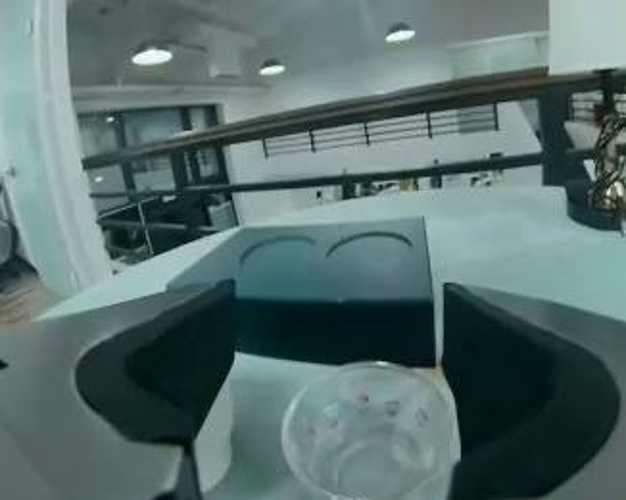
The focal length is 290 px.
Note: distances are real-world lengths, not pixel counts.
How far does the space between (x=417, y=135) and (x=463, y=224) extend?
5.548 m

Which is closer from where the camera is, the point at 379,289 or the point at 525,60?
the point at 379,289

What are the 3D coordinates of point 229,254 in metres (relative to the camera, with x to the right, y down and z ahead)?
(-0.090, 0.007, 0.322)

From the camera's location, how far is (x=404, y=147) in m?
5.385

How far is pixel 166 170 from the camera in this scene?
566.0cm

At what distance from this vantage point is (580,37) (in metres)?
0.199

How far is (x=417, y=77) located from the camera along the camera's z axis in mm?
4814

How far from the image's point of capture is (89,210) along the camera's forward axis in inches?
55.38

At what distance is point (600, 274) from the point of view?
0.234 metres

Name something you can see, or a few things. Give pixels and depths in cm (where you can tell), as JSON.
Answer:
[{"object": "tray", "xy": [338, 275], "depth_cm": 24.5}, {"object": "clear glass cup", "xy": [371, 441]}]

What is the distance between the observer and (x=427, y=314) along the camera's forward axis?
0.658 ft

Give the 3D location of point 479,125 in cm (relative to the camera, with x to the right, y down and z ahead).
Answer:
(315.4, -216.3, 460.7)

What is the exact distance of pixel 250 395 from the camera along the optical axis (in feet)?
0.790

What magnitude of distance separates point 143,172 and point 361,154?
4579mm

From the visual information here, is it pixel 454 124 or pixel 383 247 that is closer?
pixel 383 247

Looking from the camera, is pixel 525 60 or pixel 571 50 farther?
pixel 525 60

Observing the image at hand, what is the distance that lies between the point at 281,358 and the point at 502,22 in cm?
615.8

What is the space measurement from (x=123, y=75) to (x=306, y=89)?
3747 millimetres
